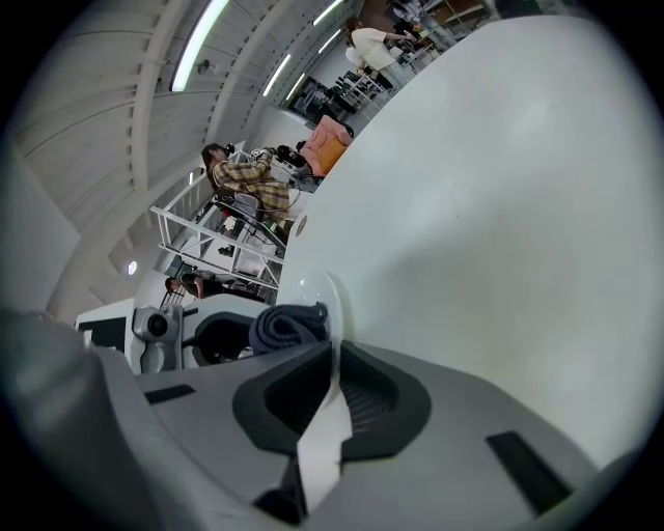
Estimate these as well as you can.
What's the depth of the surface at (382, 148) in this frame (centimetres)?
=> 20.9 cm
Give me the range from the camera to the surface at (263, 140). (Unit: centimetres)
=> 501.5 cm
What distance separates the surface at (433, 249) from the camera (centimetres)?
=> 10.6 cm
